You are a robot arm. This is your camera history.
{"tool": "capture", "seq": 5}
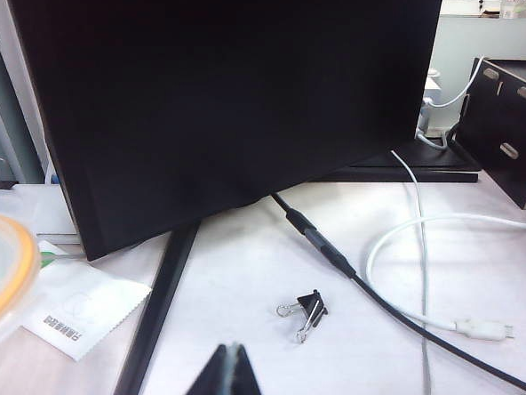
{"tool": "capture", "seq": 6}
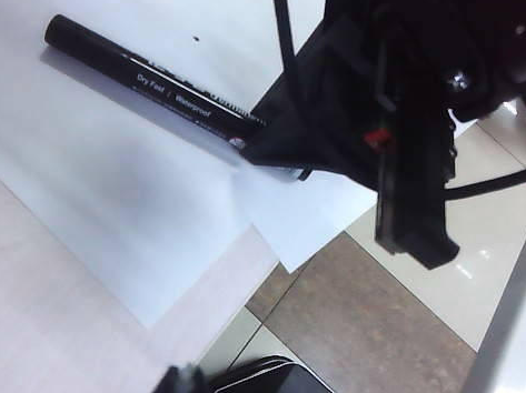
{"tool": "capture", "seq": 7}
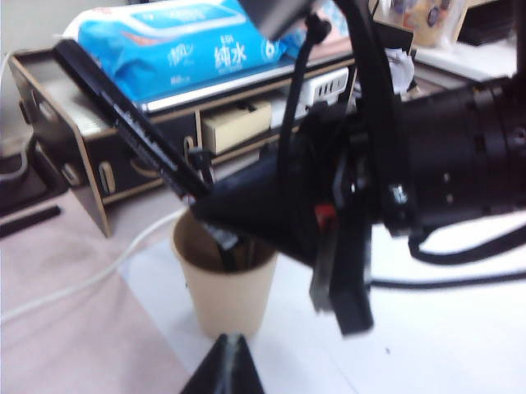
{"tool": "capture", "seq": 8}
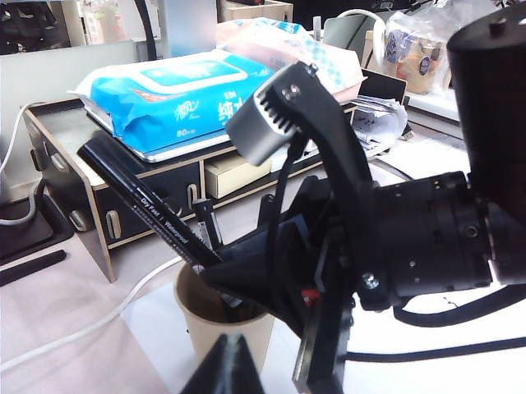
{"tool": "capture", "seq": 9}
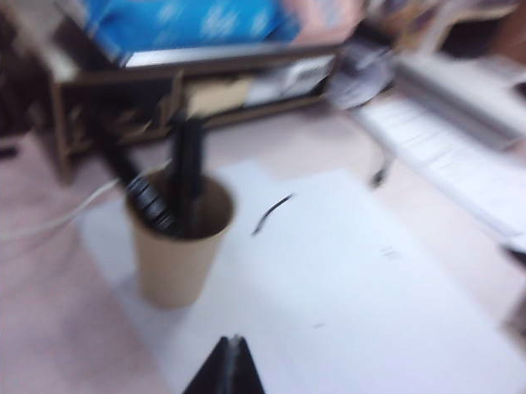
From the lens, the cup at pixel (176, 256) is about 24.9 centimetres away.
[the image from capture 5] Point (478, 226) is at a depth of 40.9 centimetres.
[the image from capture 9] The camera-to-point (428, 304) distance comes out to 36.6 centimetres.
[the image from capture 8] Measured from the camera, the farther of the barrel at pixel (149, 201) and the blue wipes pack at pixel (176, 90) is the blue wipes pack.
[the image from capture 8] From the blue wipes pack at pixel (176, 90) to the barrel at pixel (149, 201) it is 17.6 centimetres.
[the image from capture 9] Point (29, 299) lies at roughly 28.5 centimetres from the camera.
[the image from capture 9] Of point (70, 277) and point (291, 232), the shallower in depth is point (70, 277).
